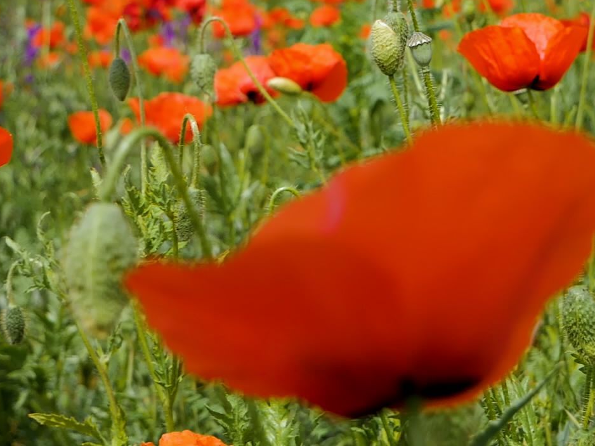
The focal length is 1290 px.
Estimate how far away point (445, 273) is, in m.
0.17
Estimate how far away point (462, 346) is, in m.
0.18
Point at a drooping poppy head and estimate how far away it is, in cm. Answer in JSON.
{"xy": [396, 272], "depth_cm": 17.2}
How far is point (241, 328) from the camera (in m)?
0.18
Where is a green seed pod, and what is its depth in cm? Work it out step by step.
Position in the image: (98, 266)
Endpoints: (92, 333), (103, 203)
Span in the image = √((103 − 92)² + (333 − 203)²) = 130 px
Physical span ≈ 2.2 cm
Depth = focal length × physical span / span in the image = 1290 × 2.2 / 130 = 21.8 cm
